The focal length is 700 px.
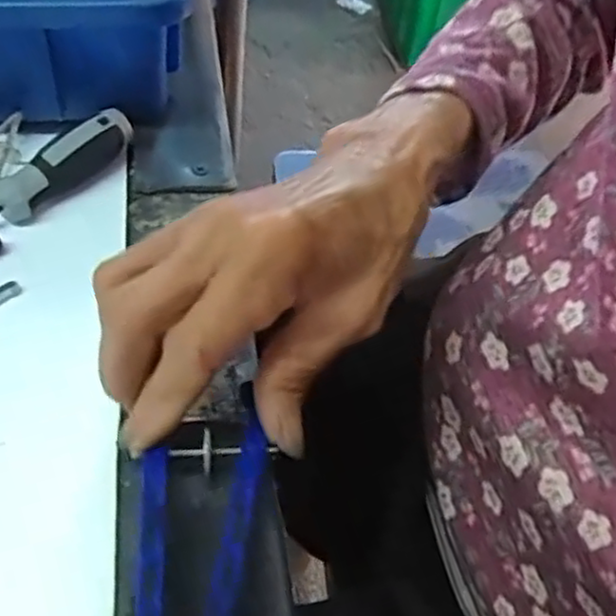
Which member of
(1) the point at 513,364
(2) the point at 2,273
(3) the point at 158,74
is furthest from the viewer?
(3) the point at 158,74

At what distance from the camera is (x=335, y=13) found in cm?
202.4

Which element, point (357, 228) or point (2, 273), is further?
point (2, 273)

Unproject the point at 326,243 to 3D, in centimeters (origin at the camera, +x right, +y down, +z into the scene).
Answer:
(0.5, -1.9, 21.2)

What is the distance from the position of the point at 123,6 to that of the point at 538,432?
0.817 ft

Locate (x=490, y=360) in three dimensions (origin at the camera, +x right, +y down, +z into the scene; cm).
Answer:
(6.5, 1.9, 25.9)

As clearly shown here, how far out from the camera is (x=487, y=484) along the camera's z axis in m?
0.27

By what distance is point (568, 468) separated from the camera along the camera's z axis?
23.5cm

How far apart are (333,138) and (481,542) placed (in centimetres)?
16.0

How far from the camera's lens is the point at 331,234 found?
0.703ft

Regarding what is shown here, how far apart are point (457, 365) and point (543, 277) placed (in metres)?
0.05

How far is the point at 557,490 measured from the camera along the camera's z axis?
0.760 feet

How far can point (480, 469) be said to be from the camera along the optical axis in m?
0.27

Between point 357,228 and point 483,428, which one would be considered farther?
point 483,428

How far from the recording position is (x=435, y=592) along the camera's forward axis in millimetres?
306

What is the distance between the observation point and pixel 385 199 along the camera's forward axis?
0.759 feet

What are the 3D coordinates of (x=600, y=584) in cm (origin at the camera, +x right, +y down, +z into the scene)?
(8.6, 8.2, 21.3)

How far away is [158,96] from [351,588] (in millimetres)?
266

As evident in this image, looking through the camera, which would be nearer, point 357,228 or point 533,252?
point 357,228

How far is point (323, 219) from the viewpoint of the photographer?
0.21 meters

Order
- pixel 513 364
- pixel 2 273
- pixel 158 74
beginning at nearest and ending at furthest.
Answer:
pixel 513 364 → pixel 2 273 → pixel 158 74

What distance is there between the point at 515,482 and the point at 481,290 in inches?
2.84

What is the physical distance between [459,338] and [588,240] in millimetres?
58
